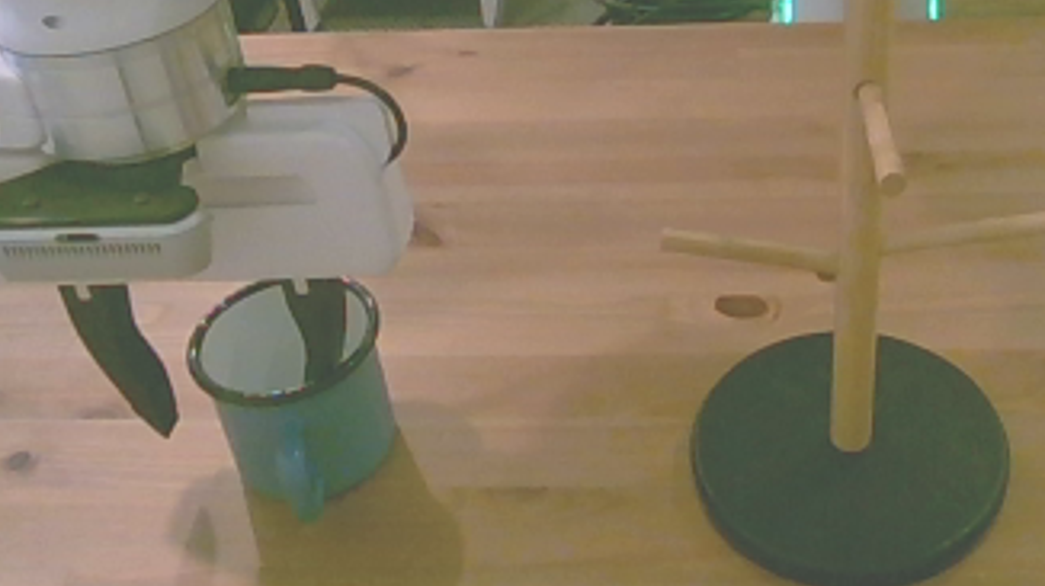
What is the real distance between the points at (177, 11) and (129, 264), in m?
0.13
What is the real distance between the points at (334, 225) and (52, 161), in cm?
11.5
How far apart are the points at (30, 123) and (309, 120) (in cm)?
10.3
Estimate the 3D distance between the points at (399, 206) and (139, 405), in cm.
17.6
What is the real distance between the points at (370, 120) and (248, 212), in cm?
6.7
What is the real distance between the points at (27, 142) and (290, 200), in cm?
10.1
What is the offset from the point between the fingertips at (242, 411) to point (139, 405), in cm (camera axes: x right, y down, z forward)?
-4.4, -0.6, -1.4
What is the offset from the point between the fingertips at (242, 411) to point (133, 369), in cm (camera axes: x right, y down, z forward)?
-4.3, -2.5, -2.2
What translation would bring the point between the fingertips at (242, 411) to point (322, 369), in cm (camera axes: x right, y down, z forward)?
4.8, -2.7, -3.1
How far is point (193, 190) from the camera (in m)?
0.52
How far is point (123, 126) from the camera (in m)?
0.47
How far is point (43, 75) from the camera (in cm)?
46.2
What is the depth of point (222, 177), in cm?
51.5
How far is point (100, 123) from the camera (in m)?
0.47
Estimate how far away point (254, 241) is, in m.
0.53
